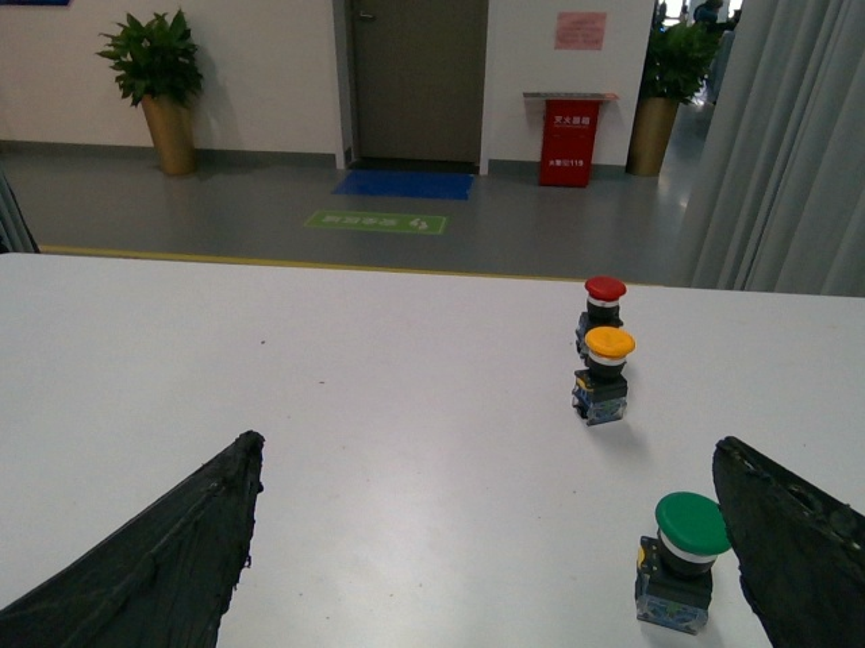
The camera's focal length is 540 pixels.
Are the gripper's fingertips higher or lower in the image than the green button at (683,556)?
Higher
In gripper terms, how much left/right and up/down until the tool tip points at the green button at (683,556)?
Right by 10.5 centimeters / down by 14.1 centimeters
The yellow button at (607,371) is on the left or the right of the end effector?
Right
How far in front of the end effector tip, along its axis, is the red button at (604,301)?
35.7 centimeters
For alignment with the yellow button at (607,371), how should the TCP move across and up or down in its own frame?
Right by 12.3 centimeters / down by 16.3 centimeters
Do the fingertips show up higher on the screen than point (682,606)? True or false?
True
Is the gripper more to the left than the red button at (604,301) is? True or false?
True
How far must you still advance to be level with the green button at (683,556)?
8.3 centimeters
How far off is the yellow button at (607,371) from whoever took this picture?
40.9 centimeters
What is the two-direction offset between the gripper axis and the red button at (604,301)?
Right by 14.5 centimeters / down by 15.1 centimeters
